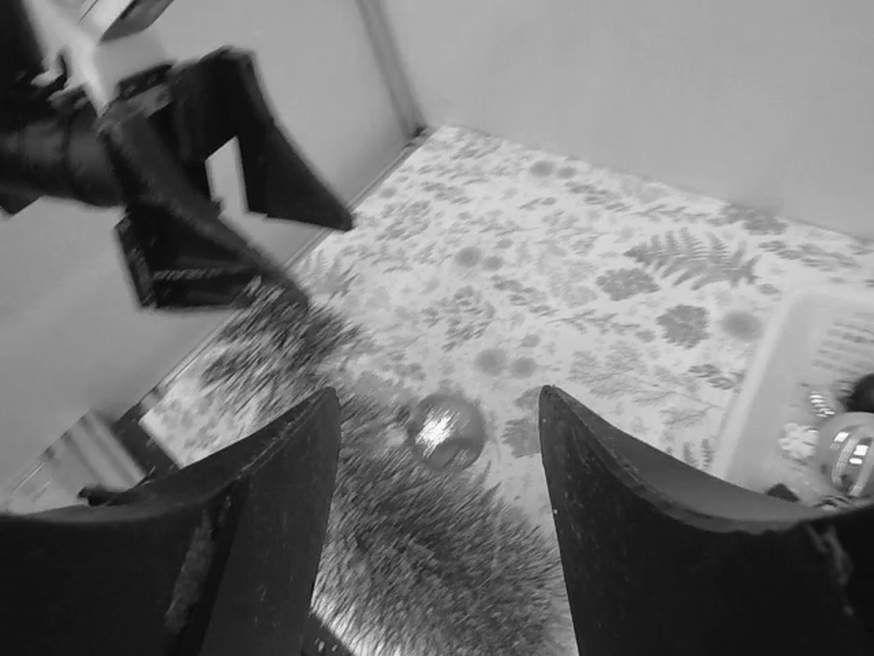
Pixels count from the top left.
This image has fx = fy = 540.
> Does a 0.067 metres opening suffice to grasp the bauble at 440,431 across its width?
Yes
